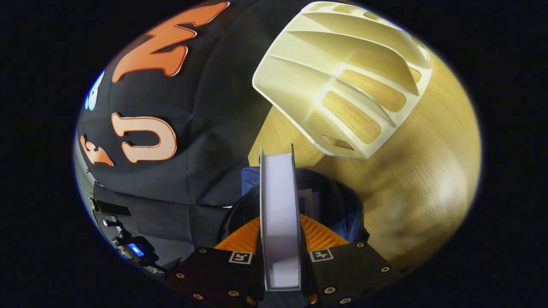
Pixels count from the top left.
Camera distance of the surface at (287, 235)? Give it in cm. Roughly 10.4 cm from the viewpoint.
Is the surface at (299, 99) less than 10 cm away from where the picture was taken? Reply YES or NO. NO
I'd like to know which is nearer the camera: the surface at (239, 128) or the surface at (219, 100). The surface at (219, 100), I think.
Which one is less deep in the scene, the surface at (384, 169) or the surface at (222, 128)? The surface at (384, 169), it seems.
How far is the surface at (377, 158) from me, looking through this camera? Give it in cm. It's roughly 20.8 cm from the lens.
